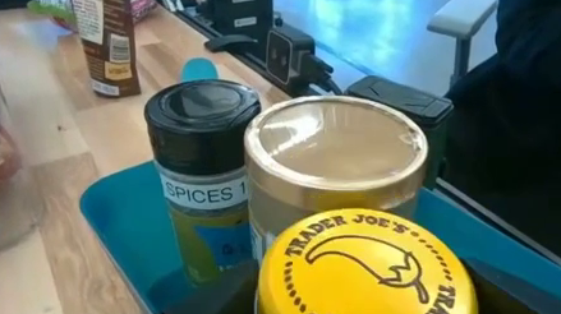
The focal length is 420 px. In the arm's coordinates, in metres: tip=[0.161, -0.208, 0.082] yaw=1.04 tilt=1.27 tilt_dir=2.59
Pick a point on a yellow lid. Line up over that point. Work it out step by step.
Yellow lid: at (364, 306)
Spot straight below the gripper: (364, 279)
Offset right in the image ≈ -0.003 m
Offset up in the image ≈ -0.024 m
Image right, in the arm's axes = (cos(yaw), sin(yaw)) = (cos(1.04), sin(1.04)) = (0.506, 0.862)
Image up, in the arm's axes = (-sin(yaw), cos(yaw)) = (-0.862, 0.506)
Move = offset right * image right + offset up * image up = -0.003 * (0.506, 0.862) + (-0.024) * (-0.862, 0.506) = (0.019, -0.015) m
New position = tip + move = (0.161, -0.208) + (0.019, -0.015) = (0.180, -0.223) m
Length of the move = sqrt(0.019^2 + (-0.015)^2) = 0.024 m
Lined up before moving (within 0.02 m)? 0.024 >= 0.02, so no
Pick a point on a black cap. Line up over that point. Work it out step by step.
Black cap: at (202, 165)
Spot straight below the gripper: (364, 279)
Offset right in the image ≈ -0.056 m
Offset up in the image ≈ 0.055 m
Image right, in the arm's axes = (cos(yaw), sin(yaw)) = (cos(1.04), sin(1.04)) = (0.506, 0.862)
Image up, in the arm's axes = (-sin(yaw), cos(yaw)) = (-0.862, 0.506)
Move = offset right * image right + offset up * image up = -0.056 * (0.506, 0.862) + 0.055 * (-0.862, 0.506) = (-0.076, -0.020) m
New position = tip + move = (0.161, -0.208) + (-0.076, -0.020) = (0.085, -0.228) m
Length of the move = sqrt((-0.076)^2 + (-0.020)^2) = 0.079 m
Lined up before moving (within 0.02 m)? 0.079 >= 0.02, so no
